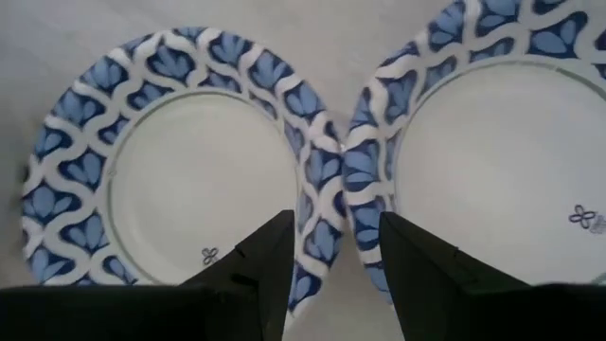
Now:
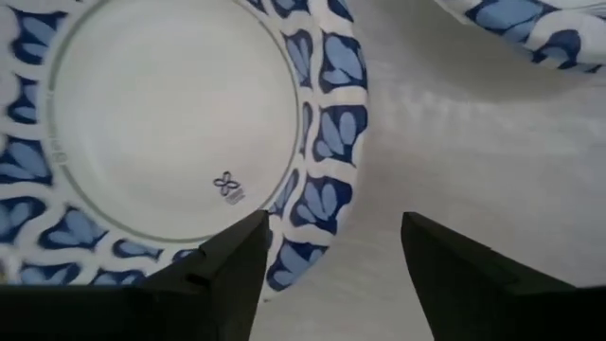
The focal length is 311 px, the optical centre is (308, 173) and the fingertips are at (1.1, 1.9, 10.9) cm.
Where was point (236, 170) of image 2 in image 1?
[221, 253]
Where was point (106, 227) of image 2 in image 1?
[110, 241]
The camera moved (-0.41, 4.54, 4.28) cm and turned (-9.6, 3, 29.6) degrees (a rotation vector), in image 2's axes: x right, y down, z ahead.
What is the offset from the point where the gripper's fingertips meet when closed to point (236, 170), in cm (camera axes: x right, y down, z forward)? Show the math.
Same point in image 1: (221, 253)
Lens distortion: small
With the camera's turn undone = (221, 253) rotated by (9.6, -3, -29.6) degrees = (245, 237)
Parallax in y = 237 − 170 = 67 px
Pixels from centre = 237 − 173 = 64 px
Depth = (focal length × move down − pixels from centre × move ahead) / parallax = (311 × 4.54 − 64 × 4.28) / 67 = (1411.94 − 273.92) / 67 = 1138.02 / 67 = 17.0 cm
Right of the camera = (x − centre x) × depth / focal length = (236 − 308) × 17.0 / 311 = -3.9 cm
Down from the camera = (y − centre y) × depth / focal length = (170 − 173) × 17.0 / 311 = -0.2 cm
From the fingertips = (right, down, depth) − fingertips = (-3.9, -0.2, 17.0) − (1.1, 1.9, 10.9) = (-5.0, -2.1, 6.1) cm
Between the fingers? no
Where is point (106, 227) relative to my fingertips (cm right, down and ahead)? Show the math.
Same point in image 1: (110, 241)
Lens distortion: small
With the camera's turn undone = (110, 241) rotated by (9.6, -3, -29.6) degrees = (143, 282)
Parallax in y = 282 − 227 = 55 px
Pixels from centre = 282 − 173 = 109 px
Depth = (focal length × move down − pixels from centre × move ahead) / parallax = (311 × 4.54 − 109 × 4.28) / 55 = (1411.94 − 466.52) / 55 = 945.42 / 55 = 17.2 cm
Right of the camera ≈ -11.4 cm
Down from the camera ≈ 3.0 cm
From the fingertips = (right, down, depth) − fingertips = (-11.4, 3.0, 17.2) − (1.1, 1.9, 10.9) = (-12.5, 1.1, 6.3) cm
Between the fingers? no
